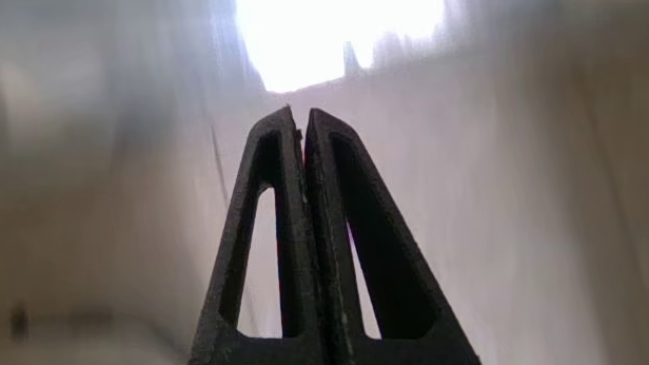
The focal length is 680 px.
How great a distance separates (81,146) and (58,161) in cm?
4.8

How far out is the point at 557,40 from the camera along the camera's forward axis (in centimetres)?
115.5

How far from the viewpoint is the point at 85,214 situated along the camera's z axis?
3.661 ft

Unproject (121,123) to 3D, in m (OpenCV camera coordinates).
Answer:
(-0.344, -0.099, 1.123)

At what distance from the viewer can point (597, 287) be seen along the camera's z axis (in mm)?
1122

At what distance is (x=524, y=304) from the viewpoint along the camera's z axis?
43.96 inches

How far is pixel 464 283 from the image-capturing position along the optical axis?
43.99 inches

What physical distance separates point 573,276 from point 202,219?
59.2cm

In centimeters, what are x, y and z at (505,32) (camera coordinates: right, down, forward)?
(29.3, -24.8, 115.2)

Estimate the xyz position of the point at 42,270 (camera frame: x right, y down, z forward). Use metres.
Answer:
(-0.474, 0.148, 1.108)

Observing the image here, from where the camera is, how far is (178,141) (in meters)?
1.13

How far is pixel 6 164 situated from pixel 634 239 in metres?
1.03

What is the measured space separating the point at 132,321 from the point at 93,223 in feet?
0.57

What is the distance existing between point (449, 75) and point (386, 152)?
165 mm

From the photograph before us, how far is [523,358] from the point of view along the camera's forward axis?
1108 mm

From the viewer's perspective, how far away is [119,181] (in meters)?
1.12

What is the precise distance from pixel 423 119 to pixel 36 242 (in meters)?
0.68

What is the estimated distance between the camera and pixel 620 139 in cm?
114.4
